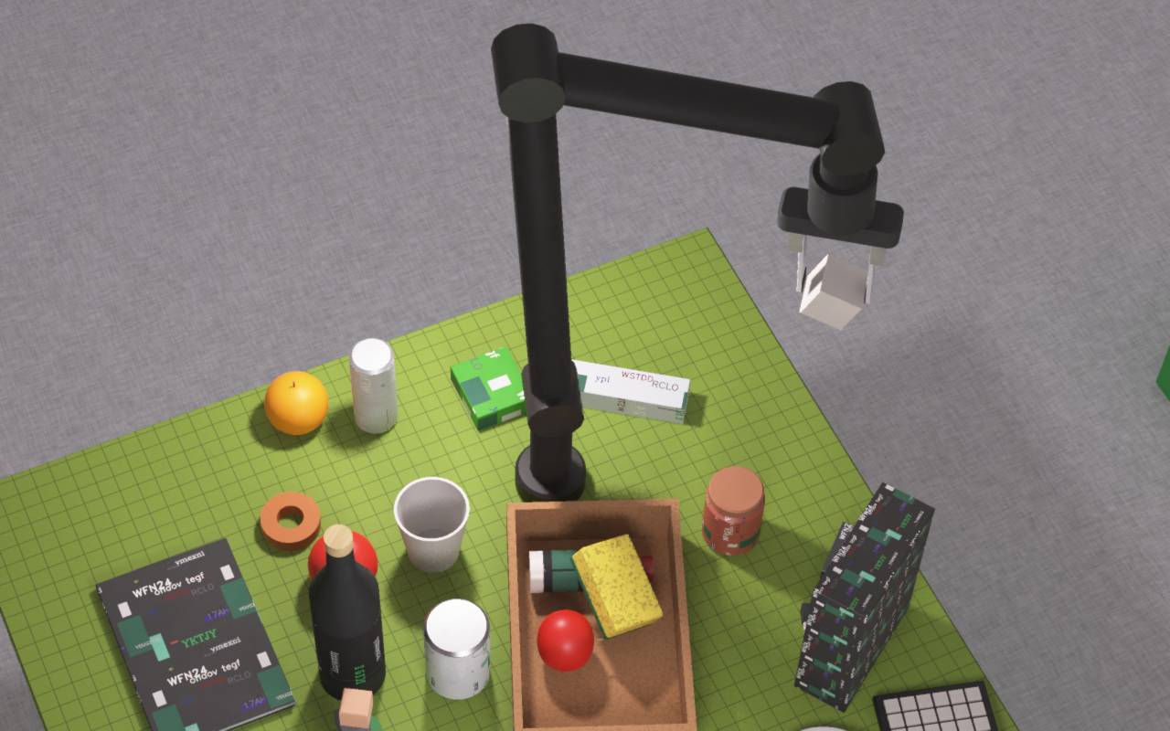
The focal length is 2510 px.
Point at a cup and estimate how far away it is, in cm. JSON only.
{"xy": [431, 522], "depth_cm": 297.1}
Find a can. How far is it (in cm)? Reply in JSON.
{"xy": [457, 649], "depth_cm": 277.0}
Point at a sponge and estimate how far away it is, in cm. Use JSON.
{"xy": [616, 587], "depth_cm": 285.3}
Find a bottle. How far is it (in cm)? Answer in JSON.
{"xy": [346, 619], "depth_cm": 269.8}
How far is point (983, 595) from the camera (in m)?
3.737
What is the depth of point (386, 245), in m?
4.083
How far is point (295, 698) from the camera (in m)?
2.853
